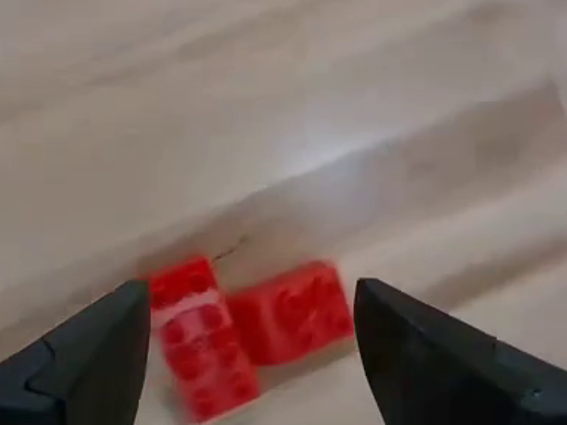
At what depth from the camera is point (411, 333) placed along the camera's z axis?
0.09 m

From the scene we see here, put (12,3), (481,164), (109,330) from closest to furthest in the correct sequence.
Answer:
(109,330)
(12,3)
(481,164)

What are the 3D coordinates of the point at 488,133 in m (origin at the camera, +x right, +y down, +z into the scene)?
(0.096, -0.038, 0.247)

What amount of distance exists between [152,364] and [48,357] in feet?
0.51

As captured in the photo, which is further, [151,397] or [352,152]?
[352,152]

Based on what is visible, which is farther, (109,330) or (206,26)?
(206,26)

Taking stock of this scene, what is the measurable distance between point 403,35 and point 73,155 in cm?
15.8

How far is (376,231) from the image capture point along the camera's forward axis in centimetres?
23.3

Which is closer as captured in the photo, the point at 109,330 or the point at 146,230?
the point at 109,330

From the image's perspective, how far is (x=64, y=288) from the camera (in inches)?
7.71

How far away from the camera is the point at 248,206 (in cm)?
21.6

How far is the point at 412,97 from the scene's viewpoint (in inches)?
9.26

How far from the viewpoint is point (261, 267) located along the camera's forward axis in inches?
8.62

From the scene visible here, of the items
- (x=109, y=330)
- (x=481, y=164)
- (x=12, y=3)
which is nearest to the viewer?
(x=109, y=330)

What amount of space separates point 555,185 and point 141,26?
0.696 ft

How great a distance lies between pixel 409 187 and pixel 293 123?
63mm

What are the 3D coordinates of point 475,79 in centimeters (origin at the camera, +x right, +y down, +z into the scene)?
(8.9, -6.3, 24.3)

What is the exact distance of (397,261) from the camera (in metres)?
0.24

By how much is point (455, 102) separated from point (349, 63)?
2.17 inches

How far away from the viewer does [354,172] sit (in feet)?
0.75

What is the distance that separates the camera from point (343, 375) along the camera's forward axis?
0.762ft

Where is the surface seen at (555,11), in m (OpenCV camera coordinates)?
(0.129, -0.097, 0.253)

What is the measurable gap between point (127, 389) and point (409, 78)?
0.20 m
